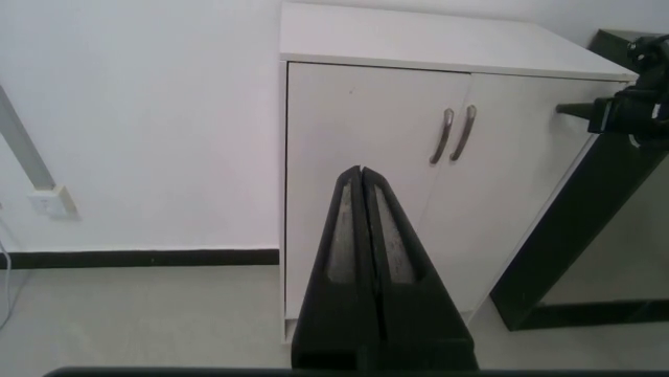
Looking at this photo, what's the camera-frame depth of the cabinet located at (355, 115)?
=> 52.2 centimetres or so.
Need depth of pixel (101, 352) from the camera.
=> That's 95.5 centimetres.
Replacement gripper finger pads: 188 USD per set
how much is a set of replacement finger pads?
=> 188 USD
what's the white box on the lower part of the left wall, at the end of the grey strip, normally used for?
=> It looks like an electrical outlet box, normally used for plugging in devices.
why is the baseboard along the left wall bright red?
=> It isn't red, it's black.
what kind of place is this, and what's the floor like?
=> It's an indoor room with a plain, light greyish floor.
